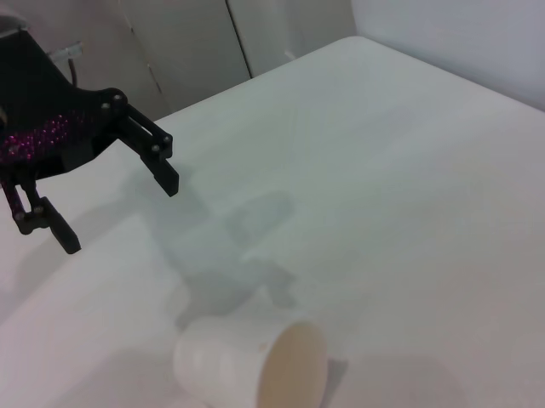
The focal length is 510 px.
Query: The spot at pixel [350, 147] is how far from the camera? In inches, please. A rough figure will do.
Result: Around 24 in.
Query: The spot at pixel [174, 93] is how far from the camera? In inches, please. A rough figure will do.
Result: Around 66 in.
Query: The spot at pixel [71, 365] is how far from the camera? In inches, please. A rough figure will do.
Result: Around 17 in.
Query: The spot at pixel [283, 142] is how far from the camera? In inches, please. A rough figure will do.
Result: Around 25 in.
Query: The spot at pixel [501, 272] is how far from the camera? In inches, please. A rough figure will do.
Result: Around 16 in.
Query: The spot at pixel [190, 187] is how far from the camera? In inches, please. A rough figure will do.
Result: Around 24 in.
